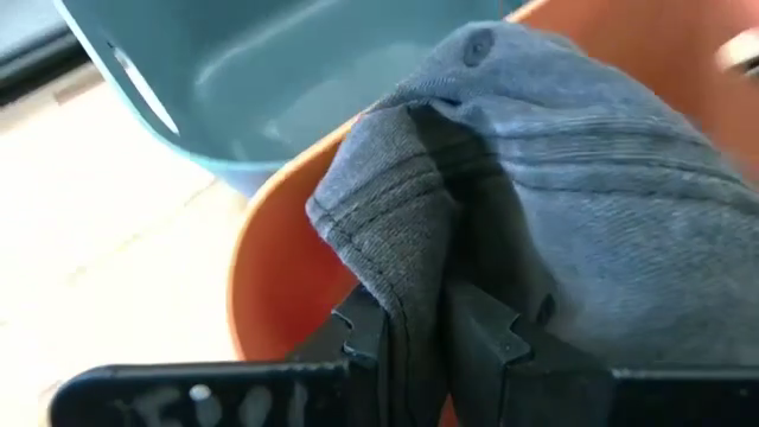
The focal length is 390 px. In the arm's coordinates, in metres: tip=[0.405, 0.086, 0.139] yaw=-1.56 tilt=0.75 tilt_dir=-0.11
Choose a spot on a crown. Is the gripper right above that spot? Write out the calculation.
Crown: pixel (617, 131)
Going straight down, the gripper lands at: (418, 284)
Gap right in the picture ~ 0.039 m
Gap up in the picture ~ 0.027 m
Picture right, in the arm's axes = (cos(yaw), sin(yaw)) = (cos(-1.56), sin(-1.56)) = (0.011, -1.000)
Picture up, in the arm's axes = (-sin(yaw), cos(yaw)) = (1.000, 0.011)
Move = gap right * picture right + gap up * picture up = 0.039 * (0.011, -1.000) + 0.027 * (1.000, 0.011) = (0.027, -0.039) m
New position = tip + move = (0.405, 0.086) + (0.027, -0.039) = (0.432, 0.047) m
Distance to move = sqrt(0.027**2 + (-0.039)**2) = 0.047 m
Lined up (within 0.02 m)? 0.047 >= 0.02, so no
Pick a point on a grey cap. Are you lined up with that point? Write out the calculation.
Grey cap: pixel (403, 237)
Going straight down, the gripper lands at: (418, 284)
Gap right in the picture ~ -0.008 m
Gap up in the picture ~ 0.005 m
Picture right, in the arm's axes = (cos(yaw), sin(yaw)) = (cos(-1.56), sin(-1.56)) = (0.011, -1.000)
Picture up, in the arm's axes = (-sin(yaw), cos(yaw)) = (1.000, 0.011)
Move = gap right * picture right + gap up * picture up = -0.008 * (0.011, -1.000) + 0.005 * (1.000, 0.011) = (0.005, 0.008) m
New position = tip + move = (0.405, 0.086) + (0.005, 0.008) = (0.410, 0.094) m
Distance to move = sqrt(0.005**2 + 0.008**2) = 0.009 m
Lined up (within 0.02 m)? 0.009 < 0.02, so yes
